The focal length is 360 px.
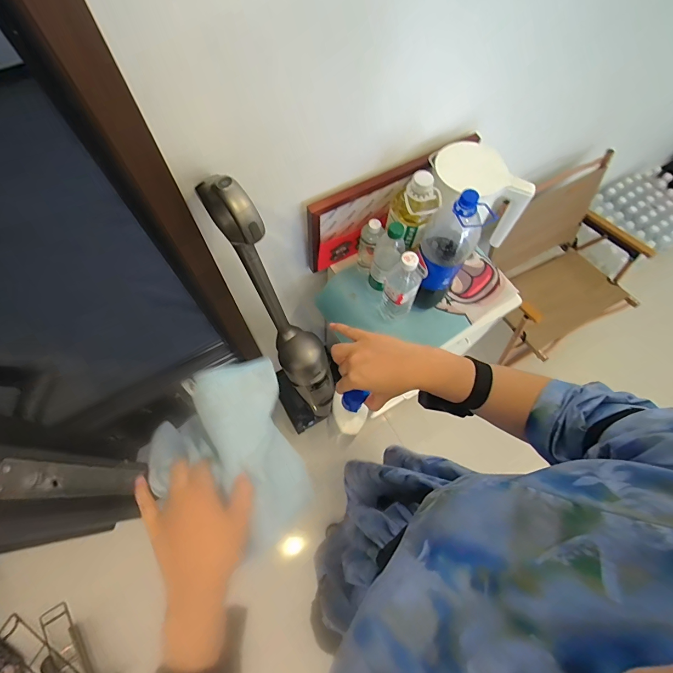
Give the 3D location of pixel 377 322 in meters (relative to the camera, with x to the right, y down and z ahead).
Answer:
(0.099, -0.034, 0.877)

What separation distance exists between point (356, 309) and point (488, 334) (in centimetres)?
68.6

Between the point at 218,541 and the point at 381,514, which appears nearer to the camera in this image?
the point at 218,541

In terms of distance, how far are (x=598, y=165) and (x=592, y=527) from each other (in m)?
1.325

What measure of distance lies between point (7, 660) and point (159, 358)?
104.8 centimetres

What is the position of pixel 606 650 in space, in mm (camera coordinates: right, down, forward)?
(122, 142, 162)

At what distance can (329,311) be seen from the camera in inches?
37.29

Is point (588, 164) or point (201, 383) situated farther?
point (588, 164)

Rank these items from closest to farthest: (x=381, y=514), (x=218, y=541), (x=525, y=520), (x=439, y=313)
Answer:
(x=525, y=520) → (x=218, y=541) → (x=381, y=514) → (x=439, y=313)

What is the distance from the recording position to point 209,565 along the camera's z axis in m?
0.314

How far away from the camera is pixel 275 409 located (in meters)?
1.420

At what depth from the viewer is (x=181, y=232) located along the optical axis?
1.960 feet

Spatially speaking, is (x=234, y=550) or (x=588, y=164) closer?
(x=234, y=550)

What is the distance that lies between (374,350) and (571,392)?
21.6cm

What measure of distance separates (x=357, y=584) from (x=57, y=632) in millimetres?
1425

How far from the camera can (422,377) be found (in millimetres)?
414

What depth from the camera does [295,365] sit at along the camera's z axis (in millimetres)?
877

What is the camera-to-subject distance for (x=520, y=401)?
414mm

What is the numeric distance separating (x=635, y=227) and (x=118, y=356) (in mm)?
2192

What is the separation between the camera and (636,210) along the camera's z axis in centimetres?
147.6

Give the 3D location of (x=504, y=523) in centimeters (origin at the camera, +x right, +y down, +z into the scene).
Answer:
(11.8, 13.1, 25.2)

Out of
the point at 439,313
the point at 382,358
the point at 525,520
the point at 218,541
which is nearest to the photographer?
the point at 525,520

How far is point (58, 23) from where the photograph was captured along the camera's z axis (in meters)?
0.330
